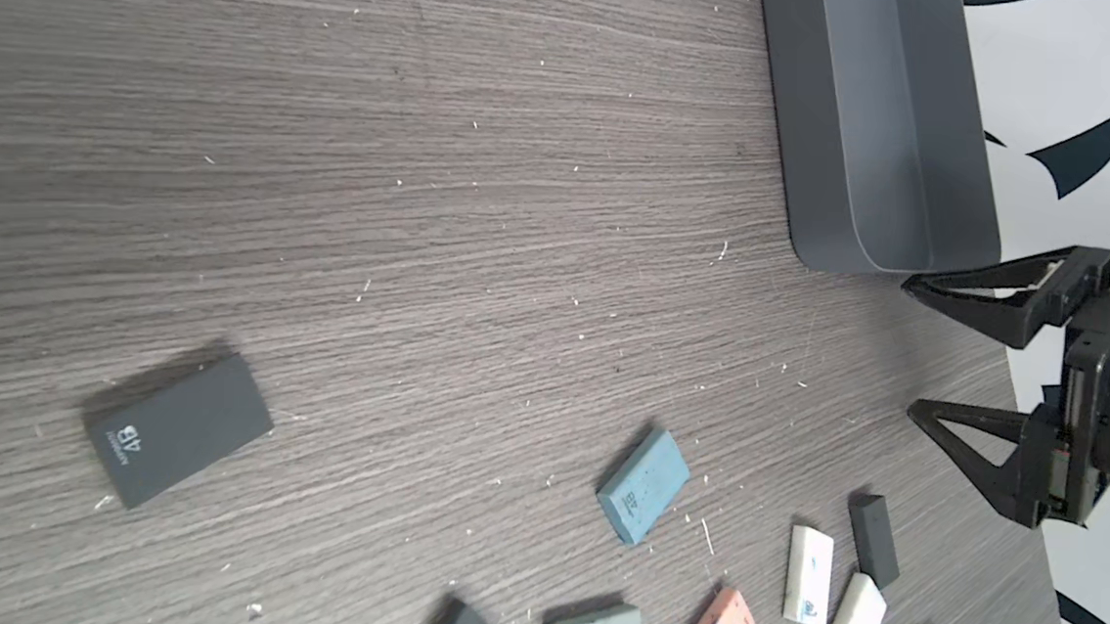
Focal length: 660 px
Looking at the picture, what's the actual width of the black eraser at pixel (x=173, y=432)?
24 mm wide.
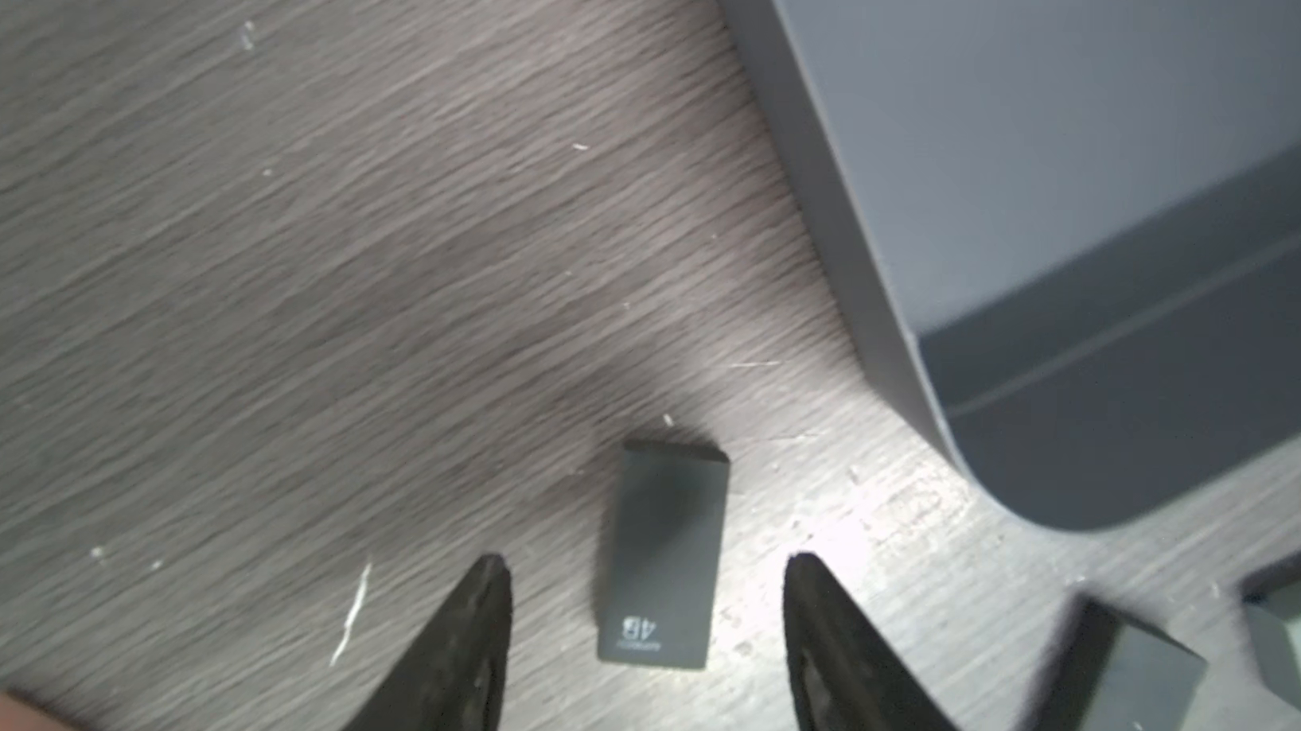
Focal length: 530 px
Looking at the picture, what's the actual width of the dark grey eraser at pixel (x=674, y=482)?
24 mm wide.
